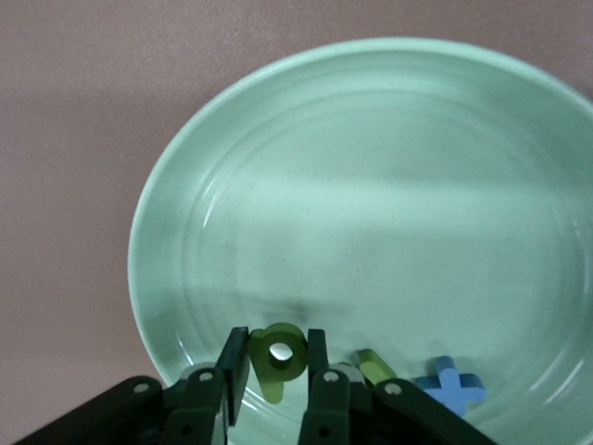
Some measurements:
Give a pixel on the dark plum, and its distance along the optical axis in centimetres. not found
From the camera, how far is pixel (32, 363)? 21.3 cm
Give a pixel on the green plate, and its distance along the optical axis in centimetres. (371, 185), 14.4 cm
What's the z-distance of pixel (528, 94) from the camera? 10.7 cm
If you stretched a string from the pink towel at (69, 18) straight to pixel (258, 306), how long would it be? not in the image
